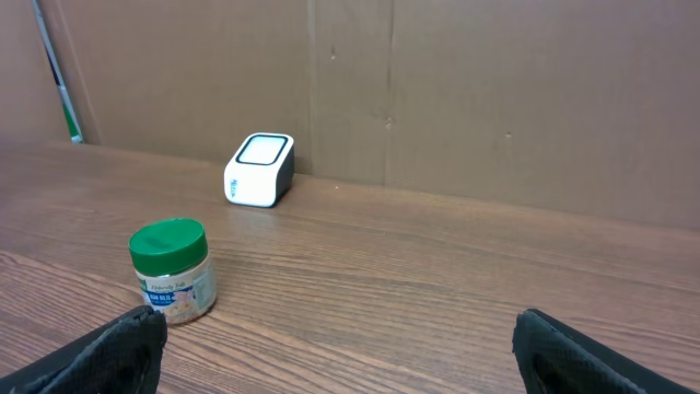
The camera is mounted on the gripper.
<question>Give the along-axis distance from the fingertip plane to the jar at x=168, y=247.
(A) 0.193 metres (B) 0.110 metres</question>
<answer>A</answer>
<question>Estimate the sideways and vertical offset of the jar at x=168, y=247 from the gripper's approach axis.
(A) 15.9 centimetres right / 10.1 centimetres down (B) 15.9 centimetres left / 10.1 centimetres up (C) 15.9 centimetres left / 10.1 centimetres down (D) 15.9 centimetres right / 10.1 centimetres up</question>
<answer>C</answer>
